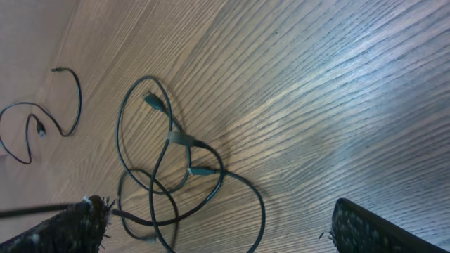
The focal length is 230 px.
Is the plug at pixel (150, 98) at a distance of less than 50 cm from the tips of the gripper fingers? yep
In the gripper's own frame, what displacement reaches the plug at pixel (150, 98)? left 10.9 cm, down 3.2 cm, forward 25.2 cm
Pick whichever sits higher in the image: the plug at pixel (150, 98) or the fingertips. the plug at pixel (150, 98)
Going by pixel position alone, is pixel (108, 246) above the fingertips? nope
